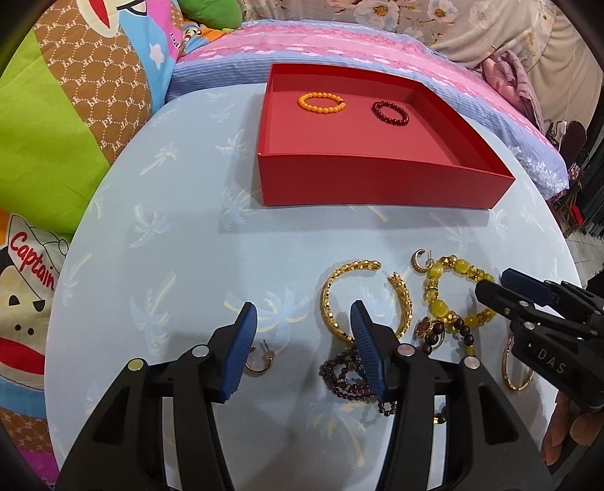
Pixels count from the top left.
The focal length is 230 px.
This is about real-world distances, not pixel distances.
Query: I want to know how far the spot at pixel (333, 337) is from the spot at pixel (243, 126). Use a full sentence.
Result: Measured in 3D, the distance from the spot at pixel (333, 337) to the spot at pixel (243, 126) is 0.239 m.
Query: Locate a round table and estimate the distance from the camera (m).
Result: (170, 246), 0.154 m
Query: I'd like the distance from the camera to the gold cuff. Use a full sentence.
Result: In this image, the depth of the gold cuff is roughly 0.135 m.
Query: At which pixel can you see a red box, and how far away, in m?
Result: (378, 181), 0.157 m
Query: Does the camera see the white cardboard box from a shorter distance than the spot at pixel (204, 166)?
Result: I can't tell, because I don't see any white cardboard box.
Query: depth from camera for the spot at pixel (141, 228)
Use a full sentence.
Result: Seen from the camera, the spot at pixel (141, 228) lies at a depth of 0.160 m.
